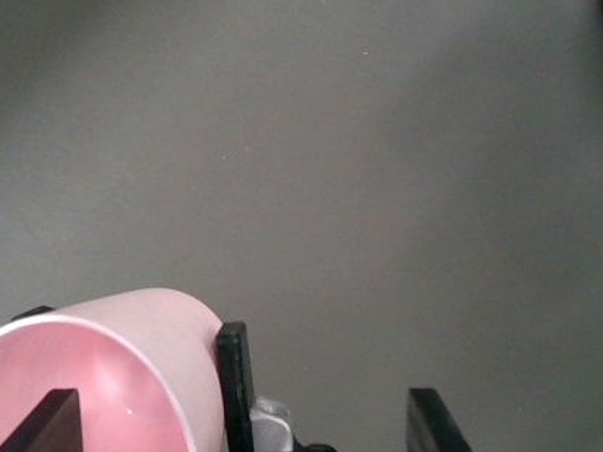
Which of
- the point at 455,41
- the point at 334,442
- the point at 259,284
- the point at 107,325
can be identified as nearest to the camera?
the point at 107,325

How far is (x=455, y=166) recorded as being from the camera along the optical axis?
55.7 cm

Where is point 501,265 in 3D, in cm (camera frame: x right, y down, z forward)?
(20.2, 4.0, 58.6)

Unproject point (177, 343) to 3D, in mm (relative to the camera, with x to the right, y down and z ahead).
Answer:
(-39, 36, 175)

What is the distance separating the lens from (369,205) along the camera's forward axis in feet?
1.85

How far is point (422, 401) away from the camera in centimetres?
14.2

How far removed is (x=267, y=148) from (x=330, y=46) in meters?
0.11

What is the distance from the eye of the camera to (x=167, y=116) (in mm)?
531

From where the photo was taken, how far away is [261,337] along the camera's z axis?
0.59 metres

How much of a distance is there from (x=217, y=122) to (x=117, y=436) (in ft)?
1.19

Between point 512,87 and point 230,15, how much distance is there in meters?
0.27

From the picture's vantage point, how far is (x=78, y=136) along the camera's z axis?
53.3cm

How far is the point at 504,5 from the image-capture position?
52.0 centimetres

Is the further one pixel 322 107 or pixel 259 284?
pixel 259 284

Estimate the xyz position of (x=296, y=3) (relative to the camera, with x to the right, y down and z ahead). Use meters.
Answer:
(-0.005, -0.203, 0.511)

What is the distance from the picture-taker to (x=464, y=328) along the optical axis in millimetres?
602

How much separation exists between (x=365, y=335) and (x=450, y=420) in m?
0.47

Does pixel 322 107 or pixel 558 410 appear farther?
pixel 558 410

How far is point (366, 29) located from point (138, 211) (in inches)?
10.99

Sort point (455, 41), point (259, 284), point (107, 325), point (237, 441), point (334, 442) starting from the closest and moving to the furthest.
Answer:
point (107, 325) → point (237, 441) → point (455, 41) → point (259, 284) → point (334, 442)

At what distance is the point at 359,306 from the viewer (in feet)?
1.94

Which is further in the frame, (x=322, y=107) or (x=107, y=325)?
(x=322, y=107)

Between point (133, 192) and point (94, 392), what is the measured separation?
0.35 meters
